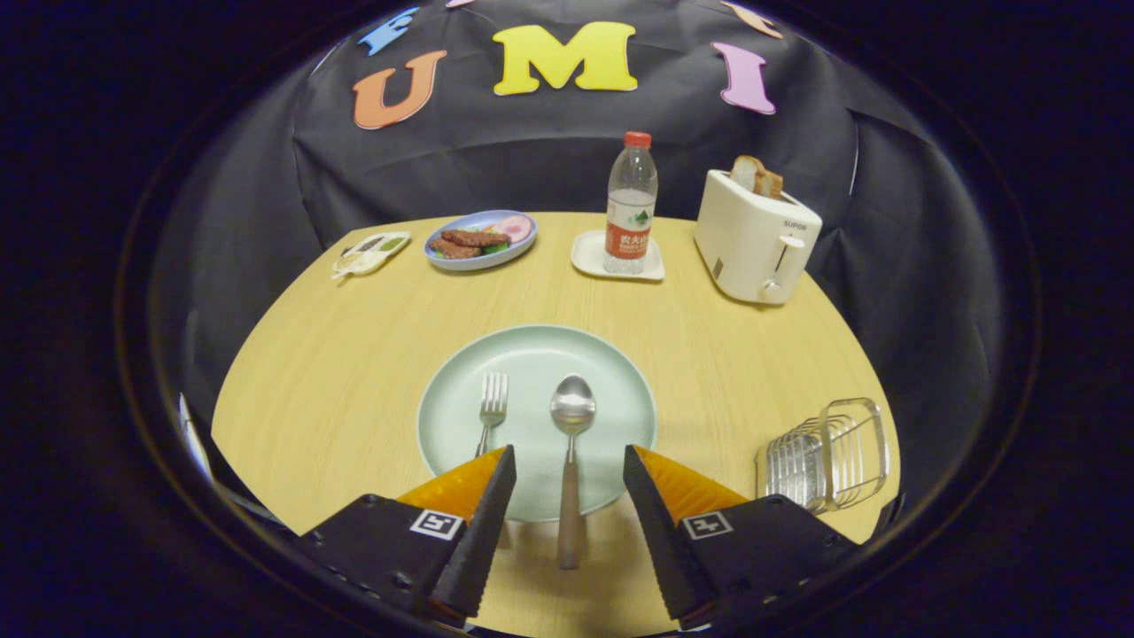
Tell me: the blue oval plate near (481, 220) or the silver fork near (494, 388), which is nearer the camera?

silver fork

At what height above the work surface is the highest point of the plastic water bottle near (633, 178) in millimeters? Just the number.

224

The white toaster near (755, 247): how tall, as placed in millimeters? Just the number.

179

